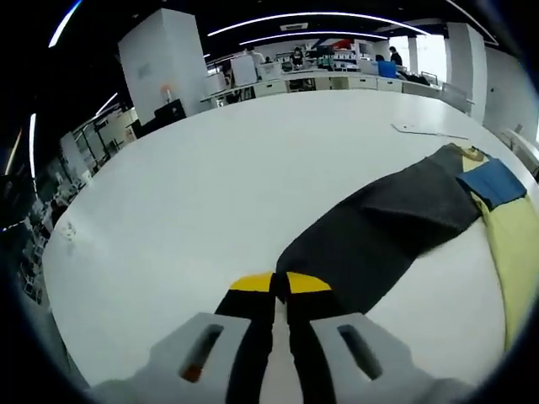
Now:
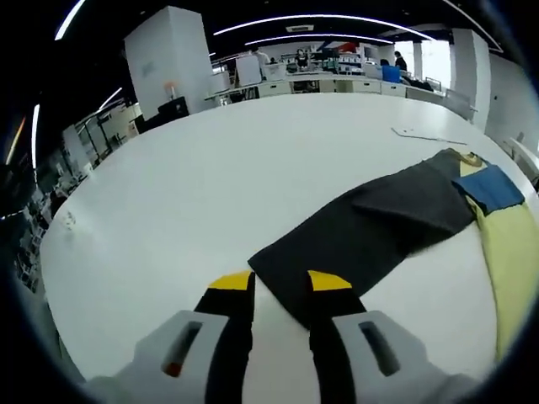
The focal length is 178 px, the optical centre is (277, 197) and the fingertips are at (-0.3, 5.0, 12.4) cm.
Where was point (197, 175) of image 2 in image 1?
[196, 180]
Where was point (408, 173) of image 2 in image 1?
[412, 171]
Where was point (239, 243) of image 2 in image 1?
[243, 250]
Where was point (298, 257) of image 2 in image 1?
[307, 261]
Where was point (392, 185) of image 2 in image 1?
[398, 184]
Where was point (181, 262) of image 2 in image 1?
[184, 269]
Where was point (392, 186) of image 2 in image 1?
[397, 185]
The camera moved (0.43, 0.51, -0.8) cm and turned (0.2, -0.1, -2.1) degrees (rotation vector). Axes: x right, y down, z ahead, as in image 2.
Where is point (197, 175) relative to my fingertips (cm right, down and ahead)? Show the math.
Same point in image 1: (196, 180)
Lens distortion: small
Without the rotation = (196, 180) rotated by (-0.2, 0.1, 2.1) degrees = (197, 178)
Parallax in y = 178 - 175 = 3 px, too small to triangulate
Depth by eye: about 29.7 cm
Right of the camera: about -14.5 cm
Down from the camera: about -4.0 cm
Offset = (right, down, depth) - fingertips = (-14.5, -4.0, 29.7) - (-0.3, 5.0, 12.4) = (-14.2, -9.0, 17.3) cm
Between the fingers? no
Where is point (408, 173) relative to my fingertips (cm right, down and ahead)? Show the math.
Same point in image 1: (412, 171)
Lens distortion: too large to triangulate
Depth by eye: about 21.4 cm
Right of the camera: about 19.9 cm
Down from the camera: about -3.6 cm
Offset = (right, down, depth) - fingertips = (19.9, -3.6, 21.4) - (-0.3, 5.0, 12.4) = (20.2, -8.6, 9.0) cm
Between the fingers? no
